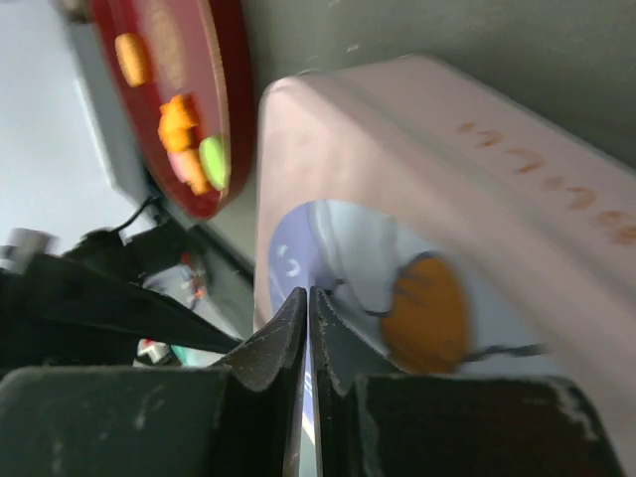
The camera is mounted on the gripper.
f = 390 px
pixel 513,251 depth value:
8 cm
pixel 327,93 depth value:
11 cm
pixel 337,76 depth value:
11 cm
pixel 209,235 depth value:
47 cm
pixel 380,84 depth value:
11 cm
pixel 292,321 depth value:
11 cm
